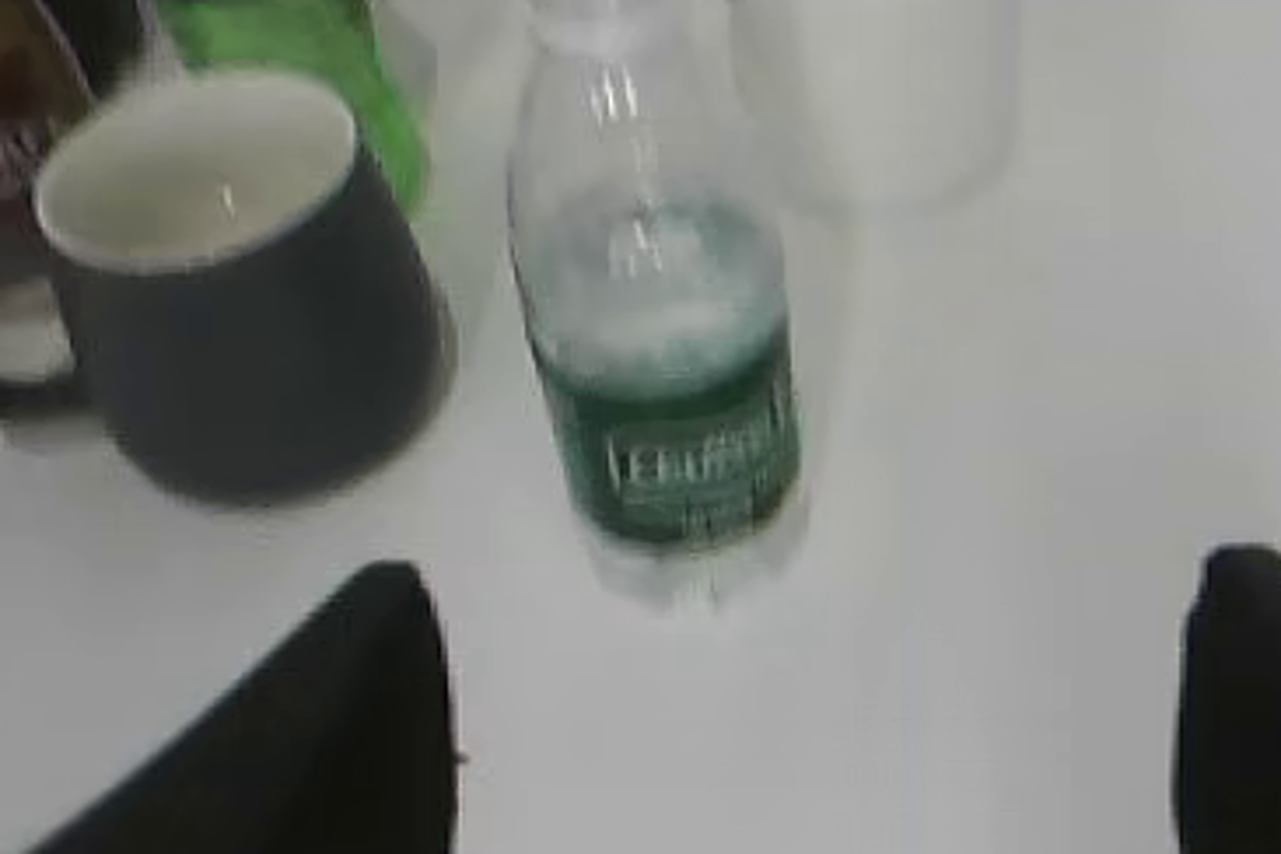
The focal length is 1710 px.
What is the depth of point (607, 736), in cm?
37.6
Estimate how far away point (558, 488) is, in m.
0.428
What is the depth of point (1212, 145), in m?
0.508
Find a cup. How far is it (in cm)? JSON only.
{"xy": [173, 201], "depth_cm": 44.8}
